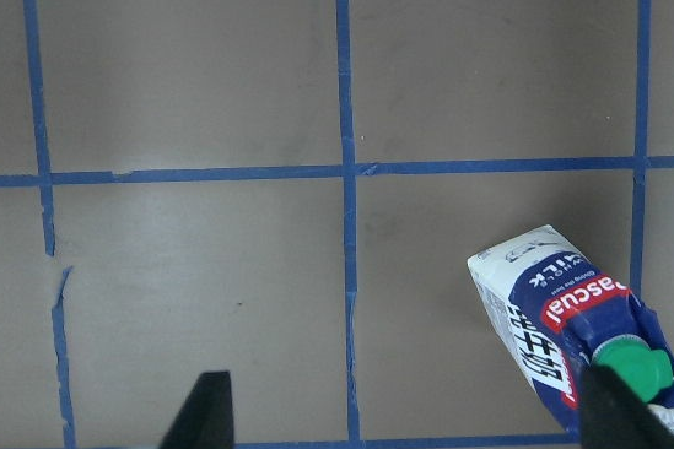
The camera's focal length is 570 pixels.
The green cap, relative to the gripper: left side or right side?
Answer: Right
Distance the end effector must still advance to come level with the green cap? Report lengths in m.
Answer: 0.121 m
